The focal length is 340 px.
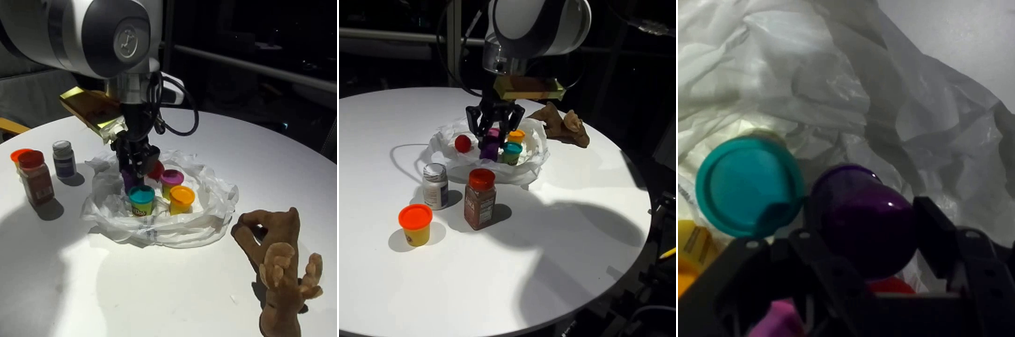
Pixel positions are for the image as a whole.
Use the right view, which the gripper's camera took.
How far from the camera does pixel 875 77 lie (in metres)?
0.160

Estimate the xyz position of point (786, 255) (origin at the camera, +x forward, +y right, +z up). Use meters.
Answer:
(0.118, -0.021, -0.030)

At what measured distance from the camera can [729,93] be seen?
168mm

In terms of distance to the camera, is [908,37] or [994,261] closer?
[994,261]

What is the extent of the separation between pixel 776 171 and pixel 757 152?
1.2 cm

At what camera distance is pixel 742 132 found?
0.635 ft

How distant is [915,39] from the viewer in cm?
20.2

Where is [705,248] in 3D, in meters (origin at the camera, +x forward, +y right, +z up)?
(0.197, -0.085, -0.048)

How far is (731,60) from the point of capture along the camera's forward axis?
0.519 ft

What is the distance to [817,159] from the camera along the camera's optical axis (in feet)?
0.684

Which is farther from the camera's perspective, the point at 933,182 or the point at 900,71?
the point at 933,182

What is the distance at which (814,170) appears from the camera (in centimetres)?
20.9

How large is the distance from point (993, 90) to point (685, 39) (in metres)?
0.177

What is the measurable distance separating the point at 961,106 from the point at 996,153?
3.5cm

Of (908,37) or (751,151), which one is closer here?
(751,151)

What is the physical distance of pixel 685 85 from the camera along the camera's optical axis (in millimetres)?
151

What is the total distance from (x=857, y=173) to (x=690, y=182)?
0.340ft
